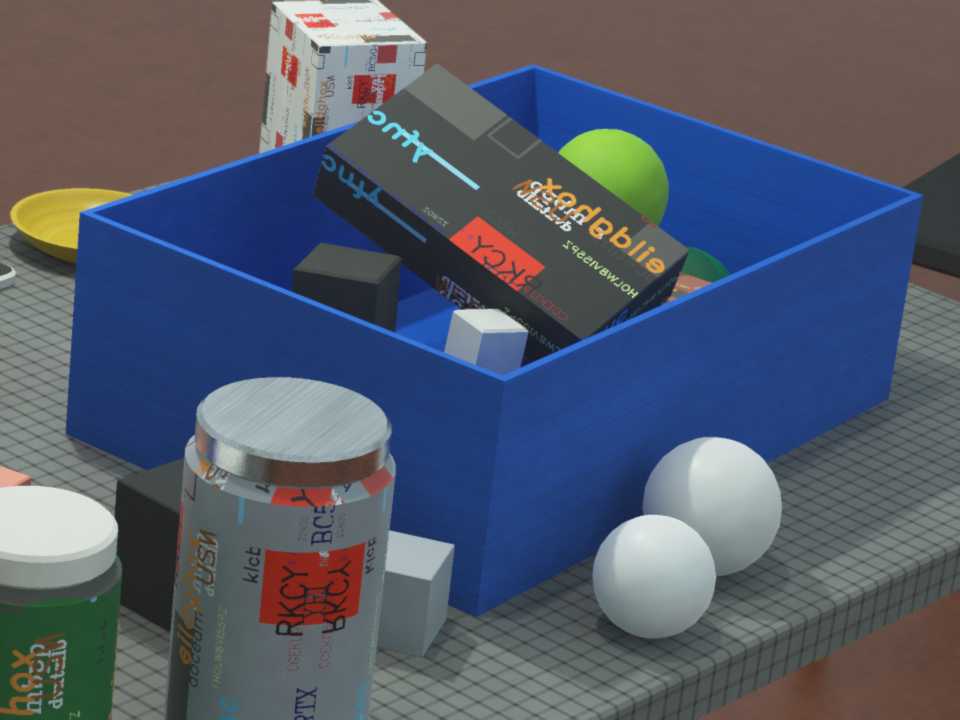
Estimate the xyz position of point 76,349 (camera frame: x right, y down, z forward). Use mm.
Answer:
(-201, -5, 1662)

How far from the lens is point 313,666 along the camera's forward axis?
137.3 centimetres

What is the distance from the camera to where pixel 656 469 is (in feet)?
5.252

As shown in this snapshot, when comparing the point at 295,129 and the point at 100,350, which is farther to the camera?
the point at 295,129

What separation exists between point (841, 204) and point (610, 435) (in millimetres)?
286

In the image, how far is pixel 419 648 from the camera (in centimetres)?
150.6

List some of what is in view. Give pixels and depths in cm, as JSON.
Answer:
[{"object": "ball", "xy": [718, 498], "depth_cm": 157.4}, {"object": "jar", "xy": [280, 554], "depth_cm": 134.9}]

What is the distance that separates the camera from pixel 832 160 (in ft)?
15.229

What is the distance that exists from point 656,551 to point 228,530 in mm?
247

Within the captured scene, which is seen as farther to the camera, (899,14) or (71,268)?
(899,14)

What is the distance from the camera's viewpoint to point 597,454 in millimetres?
1592

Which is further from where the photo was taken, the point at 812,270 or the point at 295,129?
the point at 295,129

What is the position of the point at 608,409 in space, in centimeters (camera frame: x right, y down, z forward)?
(6.1, 2.3, 158.7)

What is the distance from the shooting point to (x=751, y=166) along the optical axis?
1.847 metres

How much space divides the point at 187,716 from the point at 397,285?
1.072 ft

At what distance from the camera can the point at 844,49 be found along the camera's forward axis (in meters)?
5.123

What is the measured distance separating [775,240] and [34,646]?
65.6cm

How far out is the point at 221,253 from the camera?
5.686ft
